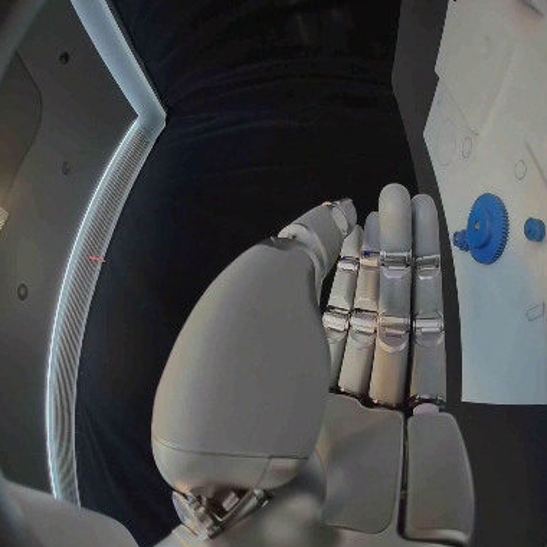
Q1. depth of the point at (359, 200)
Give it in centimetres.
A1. Estimated at 70.9 centimetres.

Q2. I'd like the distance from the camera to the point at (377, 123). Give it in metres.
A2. Its depth is about 0.758 metres.

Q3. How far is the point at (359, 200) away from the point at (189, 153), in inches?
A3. Estimated: 44.9 inches.

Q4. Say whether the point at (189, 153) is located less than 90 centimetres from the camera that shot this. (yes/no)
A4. no

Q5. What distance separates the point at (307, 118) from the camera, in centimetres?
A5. The point at (307, 118) sits about 90.5 centimetres away.

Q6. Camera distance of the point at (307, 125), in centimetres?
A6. That's 89.4 centimetres.

